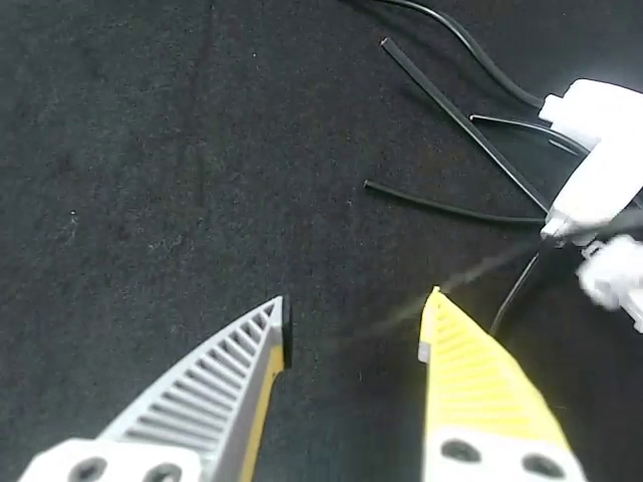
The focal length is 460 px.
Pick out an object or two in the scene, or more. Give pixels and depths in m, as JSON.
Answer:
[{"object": "white plug", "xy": [601, 166], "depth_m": 0.169}]

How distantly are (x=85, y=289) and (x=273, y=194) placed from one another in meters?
0.09

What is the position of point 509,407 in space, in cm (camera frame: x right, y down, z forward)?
(3.7, 3.2, 8.6)

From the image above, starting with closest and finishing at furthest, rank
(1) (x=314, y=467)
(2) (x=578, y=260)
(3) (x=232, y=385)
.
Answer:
(3) (x=232, y=385) → (1) (x=314, y=467) → (2) (x=578, y=260)

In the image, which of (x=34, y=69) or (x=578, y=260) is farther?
(x=34, y=69)

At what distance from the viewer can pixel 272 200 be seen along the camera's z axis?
203mm

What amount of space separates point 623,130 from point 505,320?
0.314 feet

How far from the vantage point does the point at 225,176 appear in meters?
0.21

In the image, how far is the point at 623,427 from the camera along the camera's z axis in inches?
6.82

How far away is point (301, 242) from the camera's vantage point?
0.644 feet

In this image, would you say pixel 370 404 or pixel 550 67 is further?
pixel 550 67

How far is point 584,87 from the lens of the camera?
8.04 inches

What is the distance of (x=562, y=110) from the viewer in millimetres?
205

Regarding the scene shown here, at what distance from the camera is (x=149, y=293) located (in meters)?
0.19

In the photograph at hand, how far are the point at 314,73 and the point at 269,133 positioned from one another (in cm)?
4.0

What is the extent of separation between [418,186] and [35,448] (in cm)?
18.5

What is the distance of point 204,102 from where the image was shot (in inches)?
8.63

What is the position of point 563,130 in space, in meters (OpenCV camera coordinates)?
(0.113, -0.048, 0.205)
